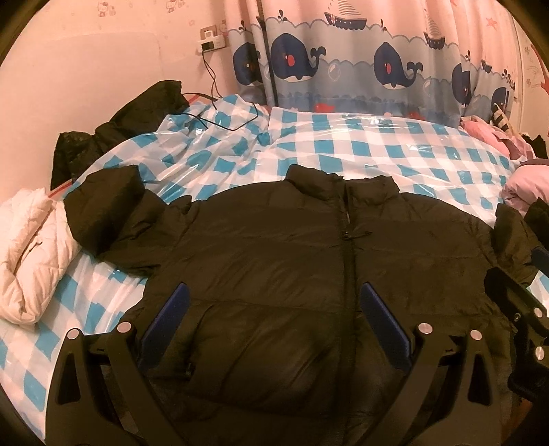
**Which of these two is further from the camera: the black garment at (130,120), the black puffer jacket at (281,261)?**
the black garment

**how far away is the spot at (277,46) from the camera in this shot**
about 0.674m

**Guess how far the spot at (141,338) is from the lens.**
about 0.060m

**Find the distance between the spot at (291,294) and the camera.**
about 0.217m

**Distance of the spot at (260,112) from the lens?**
about 0.705m

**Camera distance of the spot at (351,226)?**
about 0.340m

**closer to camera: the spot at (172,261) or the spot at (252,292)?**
the spot at (252,292)

